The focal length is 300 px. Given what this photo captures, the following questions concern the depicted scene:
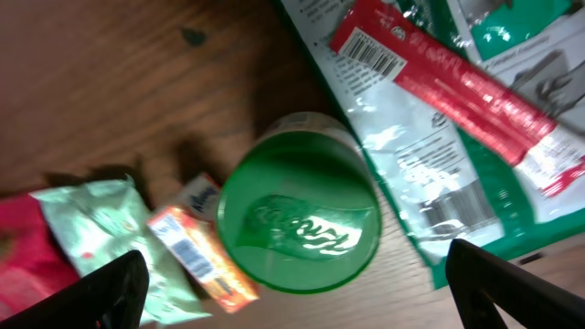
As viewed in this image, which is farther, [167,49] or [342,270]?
[167,49]

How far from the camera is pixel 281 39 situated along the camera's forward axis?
172 mm

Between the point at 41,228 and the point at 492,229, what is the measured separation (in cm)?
30.4

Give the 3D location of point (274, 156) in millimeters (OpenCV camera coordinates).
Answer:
(-5, -2, 107)

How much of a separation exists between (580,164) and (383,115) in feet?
0.343

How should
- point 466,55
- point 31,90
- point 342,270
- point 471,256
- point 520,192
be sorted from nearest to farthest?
point 471,256 → point 342,270 → point 466,55 → point 520,192 → point 31,90

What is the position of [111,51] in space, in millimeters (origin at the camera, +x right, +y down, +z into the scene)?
(-112, -70, 185)

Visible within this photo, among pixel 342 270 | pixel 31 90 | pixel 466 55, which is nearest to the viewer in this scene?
pixel 342 270

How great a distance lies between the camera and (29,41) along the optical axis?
0.189m

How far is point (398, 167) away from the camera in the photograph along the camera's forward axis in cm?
17.8

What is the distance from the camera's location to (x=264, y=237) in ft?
0.378

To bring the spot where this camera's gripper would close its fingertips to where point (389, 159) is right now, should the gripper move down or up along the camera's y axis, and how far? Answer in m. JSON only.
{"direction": "up", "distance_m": 0.037}

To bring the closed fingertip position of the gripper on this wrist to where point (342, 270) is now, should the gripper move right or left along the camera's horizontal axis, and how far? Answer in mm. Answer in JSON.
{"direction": "right", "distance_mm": 21}

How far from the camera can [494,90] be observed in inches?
5.83

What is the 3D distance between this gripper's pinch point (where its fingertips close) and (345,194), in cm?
3.3

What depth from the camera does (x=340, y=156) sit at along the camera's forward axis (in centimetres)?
10.9

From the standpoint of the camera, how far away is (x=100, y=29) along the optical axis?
0.597 ft

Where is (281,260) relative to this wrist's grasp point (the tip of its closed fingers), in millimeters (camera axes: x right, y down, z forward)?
(-3, 4, 24)

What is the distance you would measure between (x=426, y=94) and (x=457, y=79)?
0.052 feet

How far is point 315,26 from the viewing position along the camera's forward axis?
15.9 centimetres

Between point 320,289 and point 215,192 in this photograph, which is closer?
point 320,289

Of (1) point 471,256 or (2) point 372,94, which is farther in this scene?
(2) point 372,94

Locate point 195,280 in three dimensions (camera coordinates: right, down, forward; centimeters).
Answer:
(-7.5, 9.4, 23.5)

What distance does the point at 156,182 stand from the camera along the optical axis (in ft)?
0.691

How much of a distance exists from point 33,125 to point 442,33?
0.879ft

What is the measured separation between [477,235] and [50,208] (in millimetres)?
289

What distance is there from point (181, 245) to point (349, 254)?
0.315 feet
